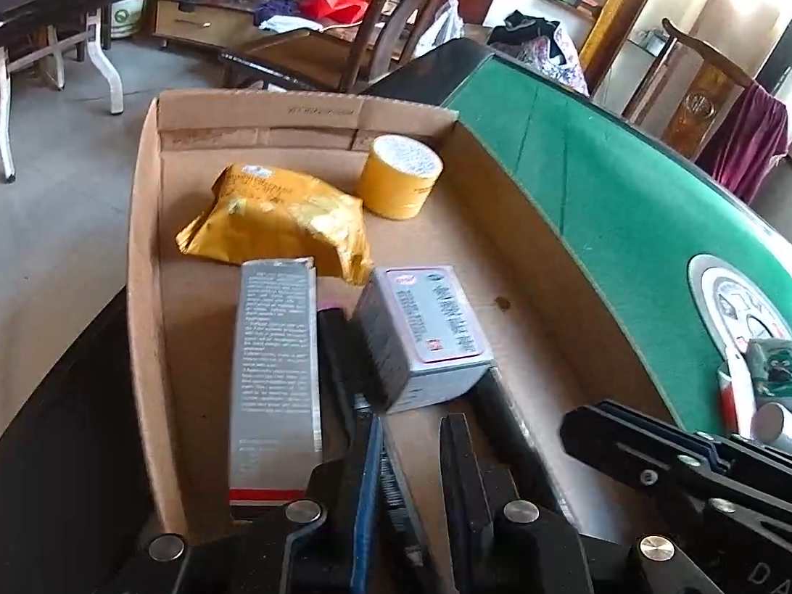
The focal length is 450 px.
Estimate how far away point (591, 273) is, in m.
0.305
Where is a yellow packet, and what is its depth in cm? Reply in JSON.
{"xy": [277, 210], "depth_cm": 17.4}
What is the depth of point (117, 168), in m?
1.266
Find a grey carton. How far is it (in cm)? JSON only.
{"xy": [422, 334], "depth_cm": 15.4}
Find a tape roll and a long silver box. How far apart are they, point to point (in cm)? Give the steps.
Tape roll: pixel (401, 175), depth: about 22.2 cm
Long silver box: pixel (273, 377), depth: about 13.3 cm
Difference across the image: about 10.1 cm
Depth difference = 22.2 - 13.3 = 8.9 cm
Straight-line distance = sqrt(difference across the image^2 + depth difference^2) = sqrt(10.1^2 + 8.9^2) = 13.5 cm
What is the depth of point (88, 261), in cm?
102.0
